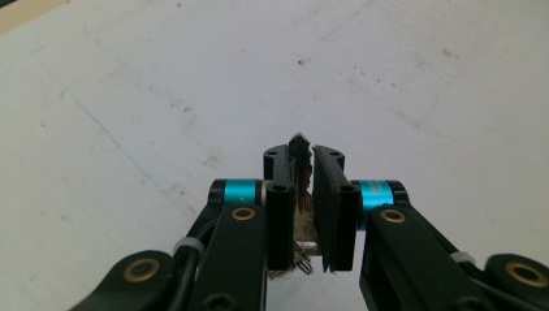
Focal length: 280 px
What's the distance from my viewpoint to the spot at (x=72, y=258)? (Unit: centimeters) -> 18.9
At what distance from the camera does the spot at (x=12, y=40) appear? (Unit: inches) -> 11.1
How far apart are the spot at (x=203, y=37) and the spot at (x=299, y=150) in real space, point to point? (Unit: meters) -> 0.205
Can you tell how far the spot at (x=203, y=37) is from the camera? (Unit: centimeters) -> 28.6
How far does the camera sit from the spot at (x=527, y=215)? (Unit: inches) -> 8.0
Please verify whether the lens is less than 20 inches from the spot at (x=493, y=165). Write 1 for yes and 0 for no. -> 1
